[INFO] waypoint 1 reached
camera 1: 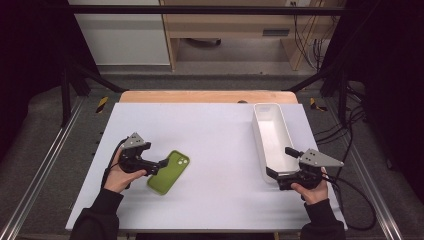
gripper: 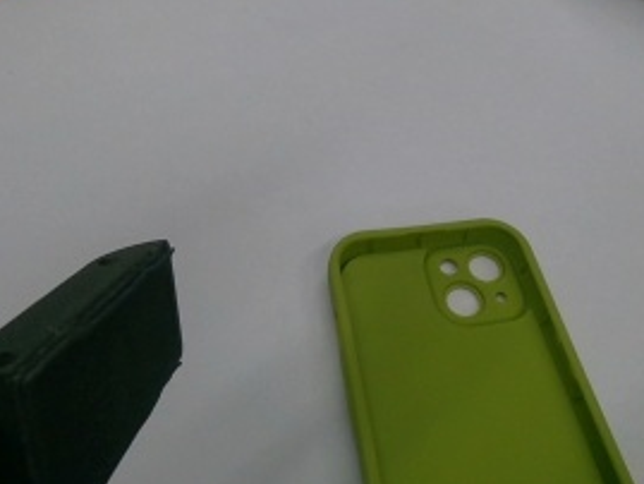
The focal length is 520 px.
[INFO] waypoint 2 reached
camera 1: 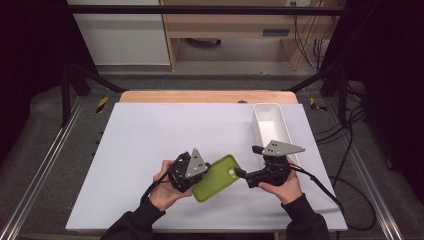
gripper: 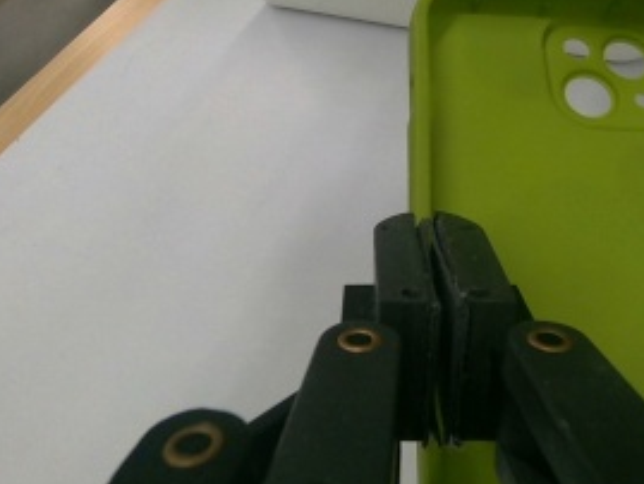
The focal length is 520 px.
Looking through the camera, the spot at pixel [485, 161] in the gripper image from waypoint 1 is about 231 mm away.
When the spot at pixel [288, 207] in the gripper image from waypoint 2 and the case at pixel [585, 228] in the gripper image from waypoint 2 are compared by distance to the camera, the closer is the case at pixel [585, 228] in the gripper image from waypoint 2.
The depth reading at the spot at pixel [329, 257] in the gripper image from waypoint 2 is 250 mm.
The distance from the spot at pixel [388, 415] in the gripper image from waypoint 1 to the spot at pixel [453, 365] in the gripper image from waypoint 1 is 28 mm.
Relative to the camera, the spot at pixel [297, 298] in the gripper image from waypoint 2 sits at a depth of 245 mm.
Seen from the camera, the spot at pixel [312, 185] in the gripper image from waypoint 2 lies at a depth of 276 mm.
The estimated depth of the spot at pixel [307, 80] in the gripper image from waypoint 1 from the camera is 261 mm.
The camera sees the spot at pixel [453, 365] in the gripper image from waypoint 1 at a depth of 172 mm.
